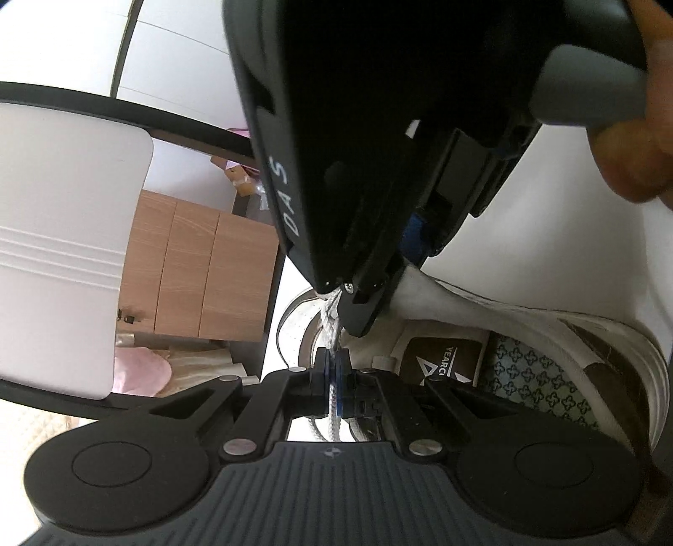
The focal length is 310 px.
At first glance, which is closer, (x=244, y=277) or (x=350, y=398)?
(x=350, y=398)

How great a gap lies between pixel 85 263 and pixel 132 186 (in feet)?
0.324

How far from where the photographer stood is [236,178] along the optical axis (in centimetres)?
130.0

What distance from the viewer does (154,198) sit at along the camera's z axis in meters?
0.793

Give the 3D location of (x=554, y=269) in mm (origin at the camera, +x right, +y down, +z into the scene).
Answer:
(159, -8, 185)

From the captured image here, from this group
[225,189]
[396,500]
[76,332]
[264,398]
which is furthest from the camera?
[225,189]

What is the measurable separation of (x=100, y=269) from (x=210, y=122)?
3.142 ft

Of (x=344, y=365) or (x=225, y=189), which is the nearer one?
(x=344, y=365)

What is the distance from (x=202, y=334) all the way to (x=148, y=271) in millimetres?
267

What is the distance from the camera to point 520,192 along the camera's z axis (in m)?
0.210

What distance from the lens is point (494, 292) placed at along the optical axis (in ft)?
0.722

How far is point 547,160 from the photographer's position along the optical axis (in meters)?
0.192

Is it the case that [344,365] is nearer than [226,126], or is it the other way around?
[344,365]

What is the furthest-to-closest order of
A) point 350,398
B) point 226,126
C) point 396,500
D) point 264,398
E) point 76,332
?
point 226,126 > point 76,332 > point 350,398 > point 264,398 > point 396,500

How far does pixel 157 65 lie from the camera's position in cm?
64.5

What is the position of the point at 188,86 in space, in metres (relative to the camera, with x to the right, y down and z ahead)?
(-0.447, -0.610, 0.768)

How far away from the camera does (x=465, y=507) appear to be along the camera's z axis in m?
0.041

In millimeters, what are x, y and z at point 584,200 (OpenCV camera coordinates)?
(184, -59, 168)

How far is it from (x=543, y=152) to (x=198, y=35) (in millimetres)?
793

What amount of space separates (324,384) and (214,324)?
93.7 centimetres

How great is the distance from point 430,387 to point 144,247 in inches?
35.96

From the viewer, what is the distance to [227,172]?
4.330ft

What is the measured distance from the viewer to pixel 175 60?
0.633m
